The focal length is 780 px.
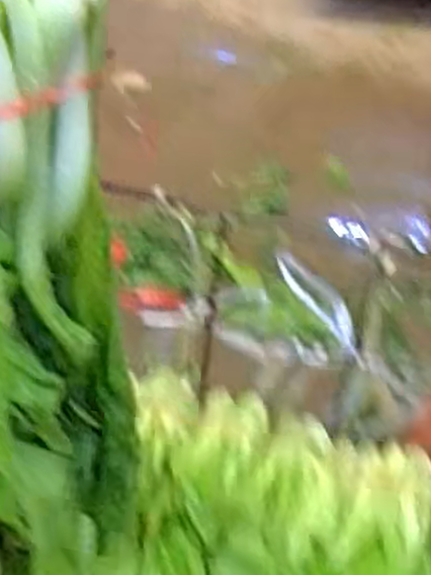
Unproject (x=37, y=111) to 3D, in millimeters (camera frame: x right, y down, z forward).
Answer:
(-59, -58, 254)

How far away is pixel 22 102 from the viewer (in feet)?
0.818

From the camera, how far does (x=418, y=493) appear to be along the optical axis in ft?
2.789

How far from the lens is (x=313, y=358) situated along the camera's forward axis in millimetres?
838

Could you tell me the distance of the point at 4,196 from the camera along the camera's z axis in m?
0.268

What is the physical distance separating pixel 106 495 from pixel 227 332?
0.476 m

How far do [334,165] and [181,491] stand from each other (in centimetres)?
183.8

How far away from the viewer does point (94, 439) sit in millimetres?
369

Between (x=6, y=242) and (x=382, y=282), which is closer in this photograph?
(x=6, y=242)

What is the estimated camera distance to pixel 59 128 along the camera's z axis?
0.858 feet

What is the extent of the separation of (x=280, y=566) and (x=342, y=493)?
0.459 feet

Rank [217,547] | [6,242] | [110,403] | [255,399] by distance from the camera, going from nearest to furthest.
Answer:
[6,242]
[110,403]
[217,547]
[255,399]

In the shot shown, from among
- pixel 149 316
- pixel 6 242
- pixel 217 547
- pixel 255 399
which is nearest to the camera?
pixel 6 242

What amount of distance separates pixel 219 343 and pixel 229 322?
1.13 inches

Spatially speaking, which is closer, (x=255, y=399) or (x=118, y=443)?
(x=118, y=443)

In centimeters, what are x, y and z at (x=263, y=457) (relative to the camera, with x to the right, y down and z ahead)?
(4.8, 17.4, 85.9)

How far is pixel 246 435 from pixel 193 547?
174 mm

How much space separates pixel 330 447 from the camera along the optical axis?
0.877 meters

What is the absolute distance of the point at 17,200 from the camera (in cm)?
26.9

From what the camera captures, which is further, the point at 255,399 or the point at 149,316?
the point at 255,399

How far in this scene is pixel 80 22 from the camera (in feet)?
0.843

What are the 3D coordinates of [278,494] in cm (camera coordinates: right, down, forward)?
(6.1, 20.6, 83.9)

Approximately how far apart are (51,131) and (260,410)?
2.348 feet
